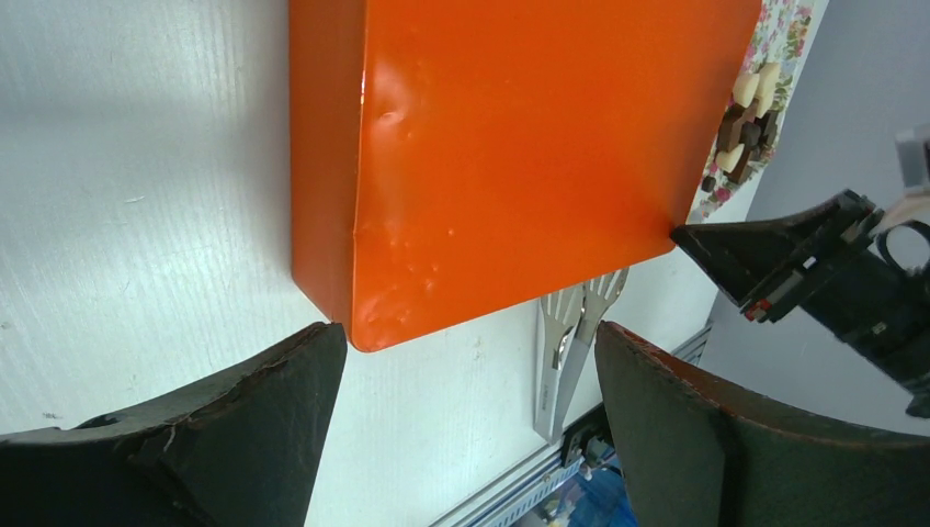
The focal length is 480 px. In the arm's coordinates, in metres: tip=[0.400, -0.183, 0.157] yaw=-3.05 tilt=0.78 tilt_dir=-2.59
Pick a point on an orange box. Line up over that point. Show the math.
Orange box: pixel (505, 123)
Spot straight below the gripper: (350, 243)
Gap right in the picture ~ 0.078 m
Gap up in the picture ~ 0.037 m
Picture right, in the arm's axes = (cos(yaw), sin(yaw)) = (cos(-3.05), sin(-3.05)) = (-0.996, -0.091)
Picture up, in the arm's axes = (-sin(yaw), cos(yaw)) = (0.091, -0.996)
Move = gap right * picture right + gap up * picture up = 0.078 * (-0.996, -0.091) + 0.037 * (0.091, -0.996) = (-0.074, -0.044) m
Target = tip + move = (0.400, -0.183) + (-0.074, -0.044) = (0.326, -0.227) m
Length of the move = sqrt((-0.074)**2 + (-0.044)**2) = 0.086 m
Already lined up (within 0.02 m)? 0.086 >= 0.02, so no
